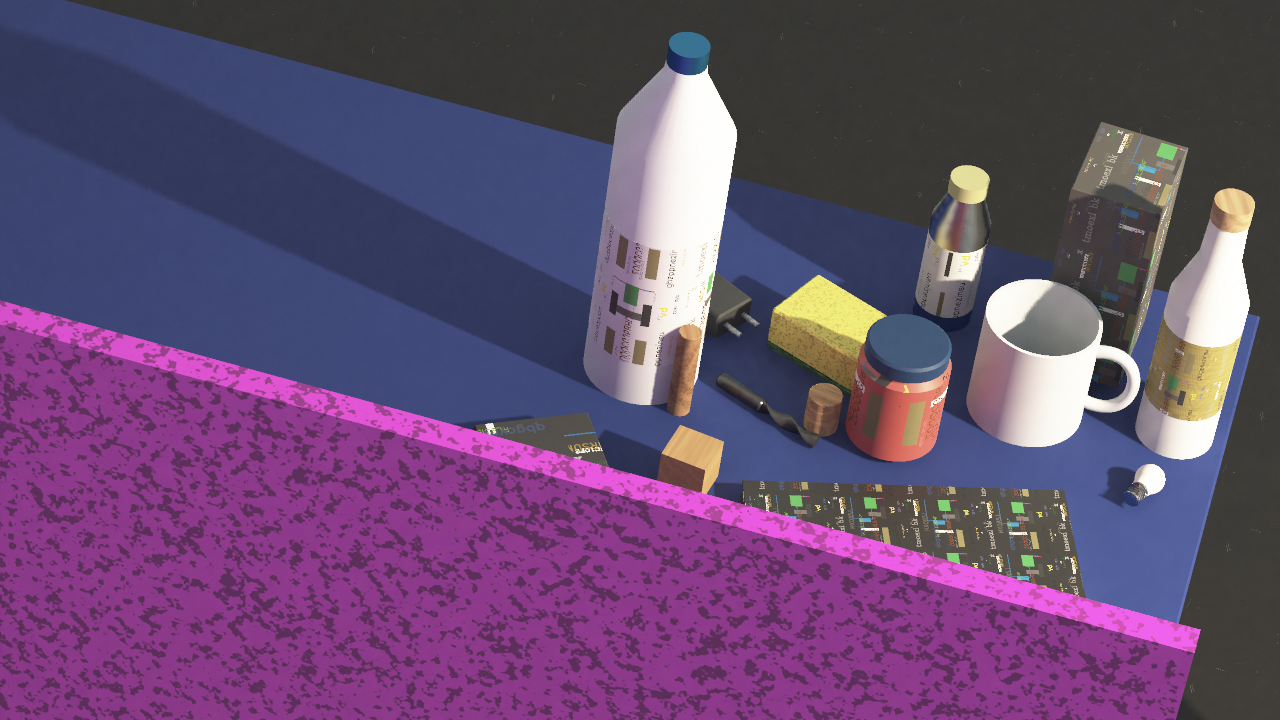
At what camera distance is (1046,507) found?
3325 mm

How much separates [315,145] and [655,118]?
1.422 ft

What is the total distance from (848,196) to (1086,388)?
51.24 inches

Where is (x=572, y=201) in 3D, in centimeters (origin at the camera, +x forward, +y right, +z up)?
(354.5, -5.3, 12.5)

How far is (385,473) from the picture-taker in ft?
8.774

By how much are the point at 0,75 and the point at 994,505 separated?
34.64 inches

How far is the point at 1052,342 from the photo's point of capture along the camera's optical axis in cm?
343.1

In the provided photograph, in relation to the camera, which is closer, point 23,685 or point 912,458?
point 23,685

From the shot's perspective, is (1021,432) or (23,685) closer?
(23,685)

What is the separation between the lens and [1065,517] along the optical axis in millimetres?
3319

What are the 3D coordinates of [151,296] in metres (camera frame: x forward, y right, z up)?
(3.407, -0.370, 0.048)

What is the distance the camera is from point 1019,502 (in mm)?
3326

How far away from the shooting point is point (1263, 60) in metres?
4.917

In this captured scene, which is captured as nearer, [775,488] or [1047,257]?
[775,488]

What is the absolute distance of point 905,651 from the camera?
2.652 metres

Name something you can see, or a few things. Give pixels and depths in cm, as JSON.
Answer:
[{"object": "bottle", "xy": [1199, 337], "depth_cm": 331.9}, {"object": "box", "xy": [1118, 232], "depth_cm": 335.8}]

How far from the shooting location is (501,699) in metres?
2.771

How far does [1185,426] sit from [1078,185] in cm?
20.1
